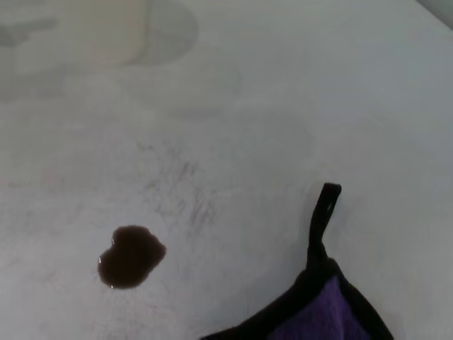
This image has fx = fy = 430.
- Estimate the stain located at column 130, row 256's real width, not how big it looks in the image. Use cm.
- Around 3.5 cm across.
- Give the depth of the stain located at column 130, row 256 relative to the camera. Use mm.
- I'd say 235 mm.
